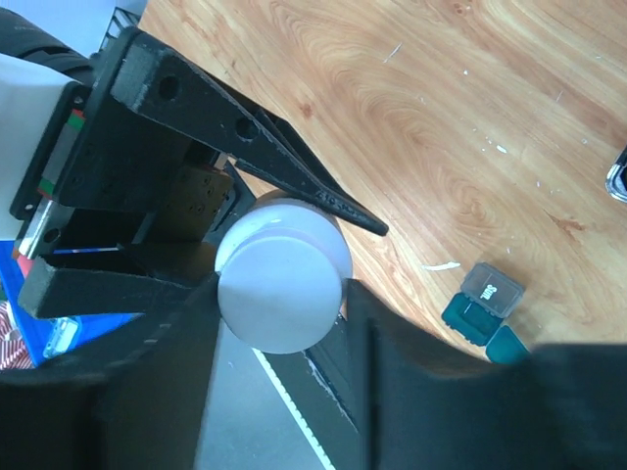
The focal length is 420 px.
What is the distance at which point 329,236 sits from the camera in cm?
14.2

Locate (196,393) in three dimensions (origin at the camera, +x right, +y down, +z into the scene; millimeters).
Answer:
(-32, 43, 113)

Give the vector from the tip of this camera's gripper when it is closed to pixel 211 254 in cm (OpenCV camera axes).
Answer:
(-3.9, -0.8, 5.7)

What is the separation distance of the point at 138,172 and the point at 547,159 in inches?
11.35

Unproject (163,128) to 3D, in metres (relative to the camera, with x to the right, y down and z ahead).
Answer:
(-0.054, -0.038, 0.150)

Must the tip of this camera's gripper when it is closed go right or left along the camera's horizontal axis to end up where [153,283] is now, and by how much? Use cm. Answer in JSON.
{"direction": "left", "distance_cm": 5.0}

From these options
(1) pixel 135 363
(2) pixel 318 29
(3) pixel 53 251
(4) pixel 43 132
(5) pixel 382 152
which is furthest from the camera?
(2) pixel 318 29

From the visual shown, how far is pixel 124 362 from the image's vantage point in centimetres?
7.2

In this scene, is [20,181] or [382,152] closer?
[20,181]

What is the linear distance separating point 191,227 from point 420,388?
0.166 metres

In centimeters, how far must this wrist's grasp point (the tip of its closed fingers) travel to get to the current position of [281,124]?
8.9

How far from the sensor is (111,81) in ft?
0.402

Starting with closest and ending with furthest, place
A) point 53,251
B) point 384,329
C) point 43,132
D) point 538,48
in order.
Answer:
point 384,329
point 43,132
point 53,251
point 538,48

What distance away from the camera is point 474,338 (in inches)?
12.87

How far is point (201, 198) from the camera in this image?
193 millimetres

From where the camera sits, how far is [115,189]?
146mm

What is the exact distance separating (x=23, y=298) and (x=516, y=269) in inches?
12.57

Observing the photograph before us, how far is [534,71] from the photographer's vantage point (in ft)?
1.034

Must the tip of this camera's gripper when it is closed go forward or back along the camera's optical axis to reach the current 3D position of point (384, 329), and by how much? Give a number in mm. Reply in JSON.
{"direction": "back", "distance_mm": 56}

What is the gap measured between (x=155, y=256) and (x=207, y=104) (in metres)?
0.072

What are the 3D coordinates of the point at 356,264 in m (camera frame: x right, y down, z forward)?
(0.041, 0.029, 0.414)

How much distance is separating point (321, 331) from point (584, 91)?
0.282 m

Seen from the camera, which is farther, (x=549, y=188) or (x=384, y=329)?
(x=549, y=188)

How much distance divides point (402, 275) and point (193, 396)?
11.75 inches

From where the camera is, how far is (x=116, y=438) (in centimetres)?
6.5

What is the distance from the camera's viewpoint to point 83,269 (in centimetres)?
13.9
